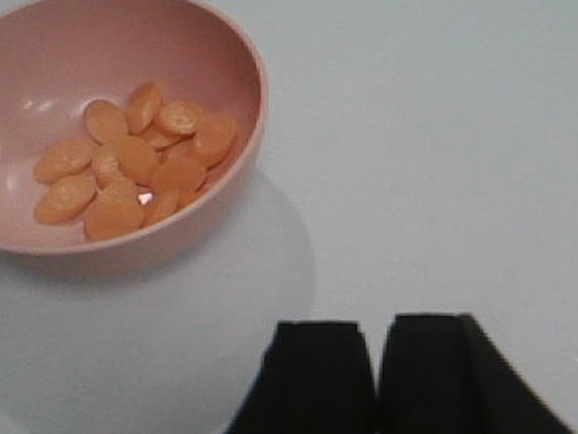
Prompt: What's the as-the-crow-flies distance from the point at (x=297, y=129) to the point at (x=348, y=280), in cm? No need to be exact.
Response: 8

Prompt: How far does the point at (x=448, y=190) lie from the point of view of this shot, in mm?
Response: 335

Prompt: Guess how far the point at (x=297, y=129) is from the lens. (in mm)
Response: 357

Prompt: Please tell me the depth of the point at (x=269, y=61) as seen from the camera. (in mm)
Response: 383

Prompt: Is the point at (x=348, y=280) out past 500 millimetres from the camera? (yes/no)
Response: No.

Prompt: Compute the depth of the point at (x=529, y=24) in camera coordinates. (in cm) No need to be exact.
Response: 39

